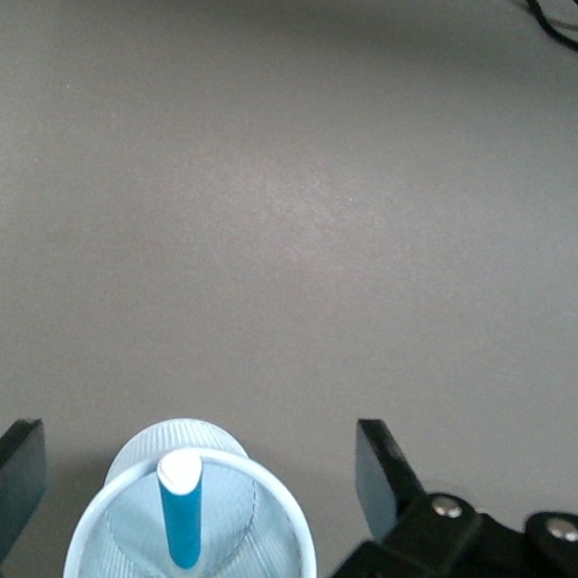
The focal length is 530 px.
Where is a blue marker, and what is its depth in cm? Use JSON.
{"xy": [180, 468], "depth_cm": 17.6}
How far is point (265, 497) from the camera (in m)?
0.24
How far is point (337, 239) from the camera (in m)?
0.31
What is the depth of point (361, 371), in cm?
30.4
